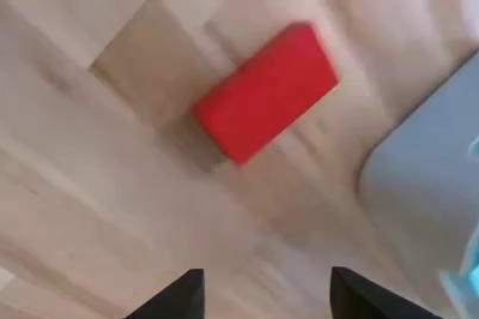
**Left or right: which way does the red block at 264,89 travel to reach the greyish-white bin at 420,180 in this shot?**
right

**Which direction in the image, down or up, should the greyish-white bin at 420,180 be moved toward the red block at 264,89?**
up

